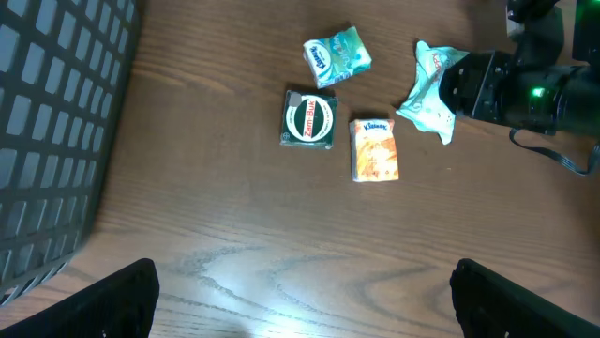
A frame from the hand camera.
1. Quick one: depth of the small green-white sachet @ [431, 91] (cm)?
38.2 centimeters.
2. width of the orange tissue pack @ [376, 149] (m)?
0.053 meters.
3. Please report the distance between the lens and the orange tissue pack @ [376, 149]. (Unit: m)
0.356 meters.
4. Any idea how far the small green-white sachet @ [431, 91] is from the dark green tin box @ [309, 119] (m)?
0.160 meters.
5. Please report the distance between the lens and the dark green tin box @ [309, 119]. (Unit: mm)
361 millimeters.
